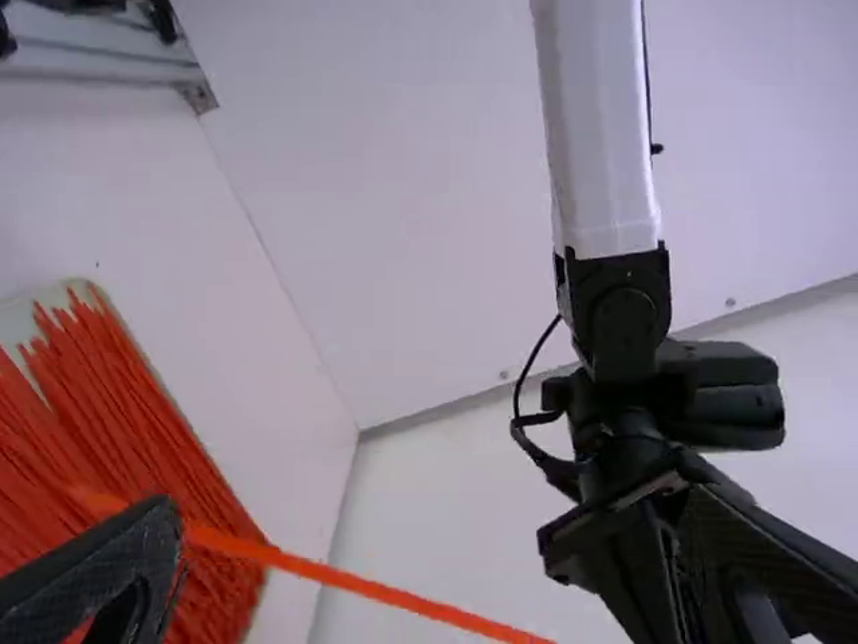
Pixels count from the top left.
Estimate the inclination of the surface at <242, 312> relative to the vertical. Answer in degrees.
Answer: 90°
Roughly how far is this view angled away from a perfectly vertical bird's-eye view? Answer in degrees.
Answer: 82°
